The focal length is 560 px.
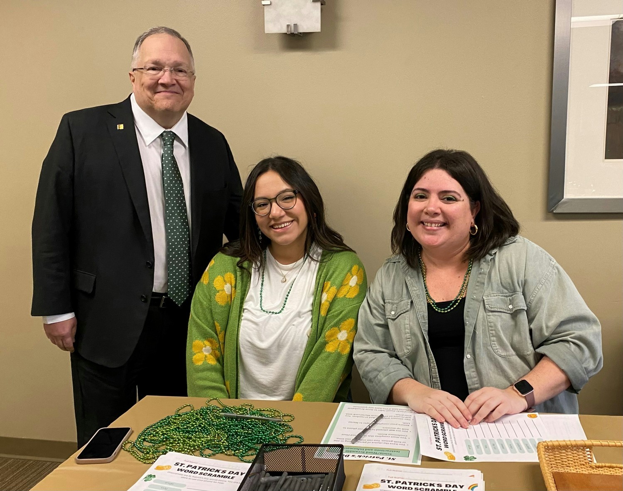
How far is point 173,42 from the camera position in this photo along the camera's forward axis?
6.86ft

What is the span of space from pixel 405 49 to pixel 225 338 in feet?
4.59

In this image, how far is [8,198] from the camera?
8.86 feet

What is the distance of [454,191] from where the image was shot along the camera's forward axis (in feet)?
5.73

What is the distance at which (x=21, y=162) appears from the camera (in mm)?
2670

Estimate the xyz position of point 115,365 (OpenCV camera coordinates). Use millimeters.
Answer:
(-722, 444, 2078)

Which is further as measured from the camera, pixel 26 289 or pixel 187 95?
pixel 26 289

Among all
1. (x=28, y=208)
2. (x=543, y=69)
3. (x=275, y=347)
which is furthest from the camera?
(x=28, y=208)

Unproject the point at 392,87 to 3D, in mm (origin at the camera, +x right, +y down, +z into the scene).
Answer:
(344, -671, 2389)

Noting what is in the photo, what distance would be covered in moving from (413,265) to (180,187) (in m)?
0.92

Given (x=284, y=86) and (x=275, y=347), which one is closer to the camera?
(x=275, y=347)

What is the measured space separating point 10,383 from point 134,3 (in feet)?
6.37

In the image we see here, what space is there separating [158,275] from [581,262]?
5.59ft

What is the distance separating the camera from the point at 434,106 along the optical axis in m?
2.37

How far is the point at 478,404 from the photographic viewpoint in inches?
55.2

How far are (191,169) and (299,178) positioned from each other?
1.49 feet

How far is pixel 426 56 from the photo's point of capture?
235cm

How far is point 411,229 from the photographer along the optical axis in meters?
1.80

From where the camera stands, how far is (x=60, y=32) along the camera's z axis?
2.57 meters

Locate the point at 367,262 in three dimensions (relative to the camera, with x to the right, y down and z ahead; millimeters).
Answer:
(250, 74, 2527)

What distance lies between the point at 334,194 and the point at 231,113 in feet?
1.94

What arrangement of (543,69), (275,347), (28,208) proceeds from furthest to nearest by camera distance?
(28,208) → (543,69) → (275,347)
